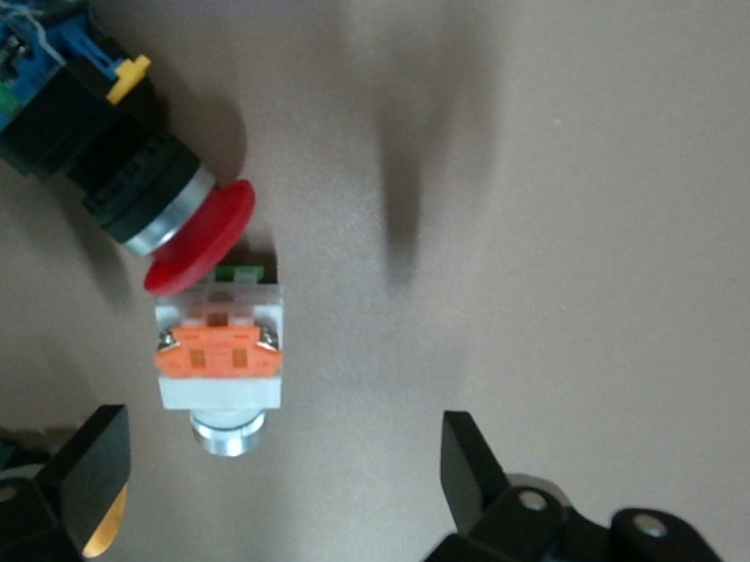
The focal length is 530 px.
Where does the orange-ended switch located at (209,352) sit, left or right, with respect to the gripper?
Answer:
Left.
Robot, how far up or down in your own frame do you need to shift to line up with the orange-ended switch located at (209,352)? No need to be exact.
Answer:
3 centimetres up.
